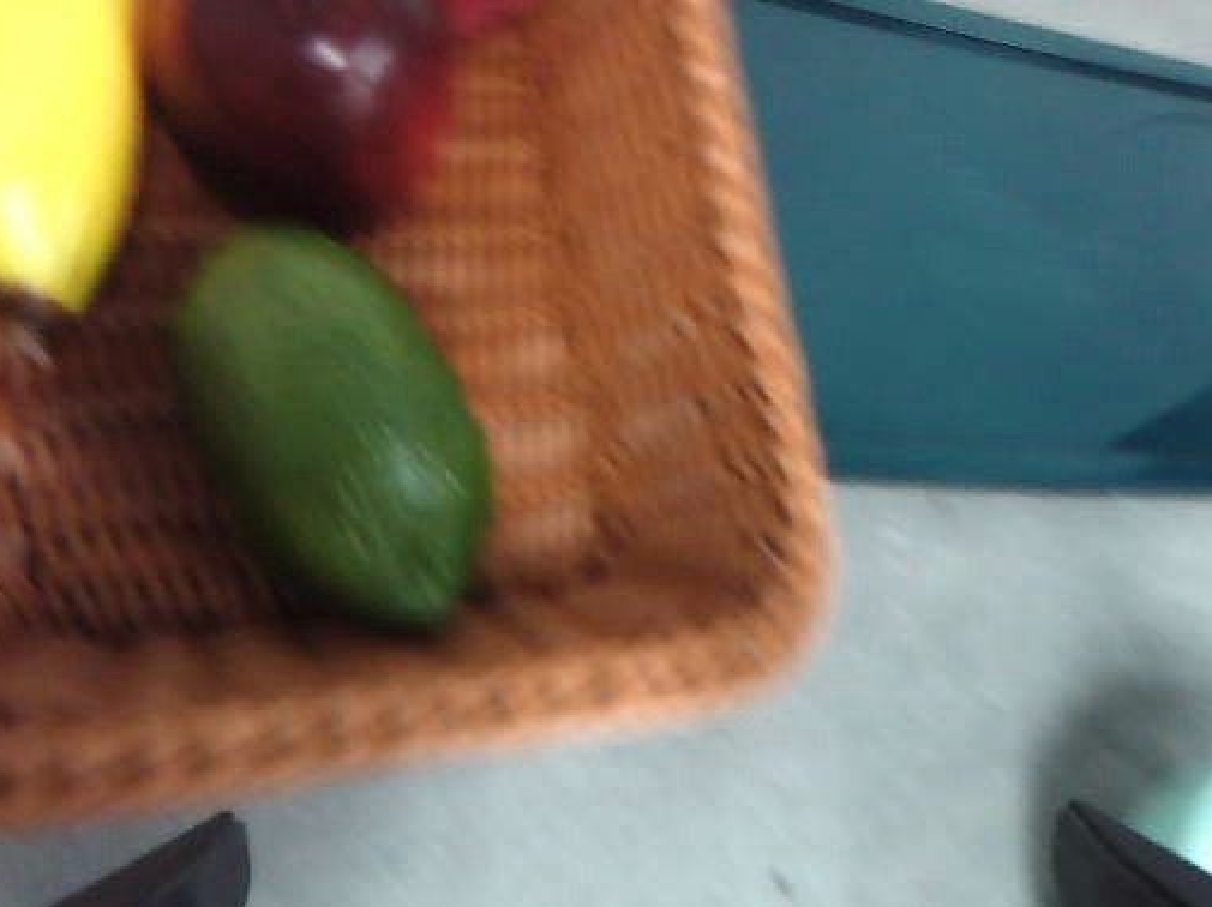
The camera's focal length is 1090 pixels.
Prompt: In image terms, which way, left or right, should the gripper shift to go from the avocado over to the banana?
Response: left

Prompt: Is the claim 'the avocado is not on the right side of the photo' correct?
Response: yes

Prompt: In a top-bottom mirrored copy of this photo, which side shows the basket weave, left or right?
Response: left

Prompt: If the camera swivels sideways, in which direction, right or left, is the basket weave lost before it is ever centred?
Response: right

Prompt: Cutting the print down the middle and keeping only the right piece, would you still have most of the banana?
Response: no

